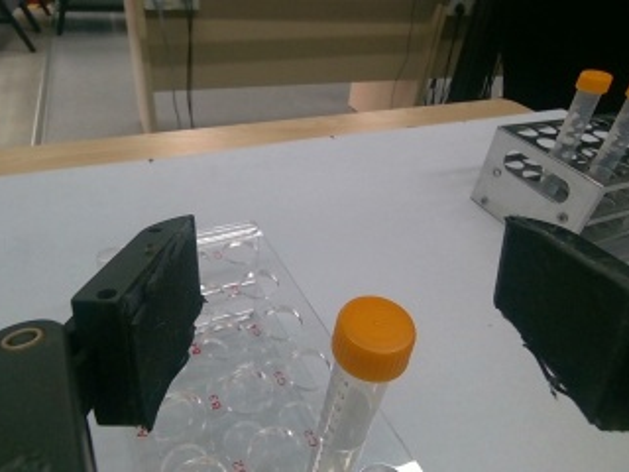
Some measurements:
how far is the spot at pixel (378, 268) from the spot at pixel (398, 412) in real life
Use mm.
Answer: Approximately 115mm
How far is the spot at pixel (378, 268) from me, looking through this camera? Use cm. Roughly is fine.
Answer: Approximately 32cm
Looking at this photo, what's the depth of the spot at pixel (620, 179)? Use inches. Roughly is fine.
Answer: Approximately 12in
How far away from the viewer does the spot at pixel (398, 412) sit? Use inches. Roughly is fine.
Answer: Approximately 9in
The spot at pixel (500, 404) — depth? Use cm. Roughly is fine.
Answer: Approximately 24cm
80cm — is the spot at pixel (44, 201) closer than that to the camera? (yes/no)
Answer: Yes
